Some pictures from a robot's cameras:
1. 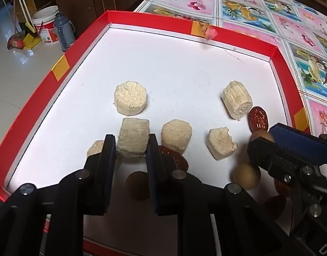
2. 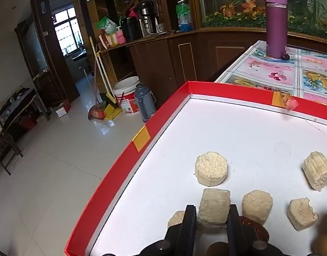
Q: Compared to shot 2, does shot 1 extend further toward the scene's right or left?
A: right
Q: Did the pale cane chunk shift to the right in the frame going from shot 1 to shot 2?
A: yes
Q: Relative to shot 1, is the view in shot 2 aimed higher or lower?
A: higher
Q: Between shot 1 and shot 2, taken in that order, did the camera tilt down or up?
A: up
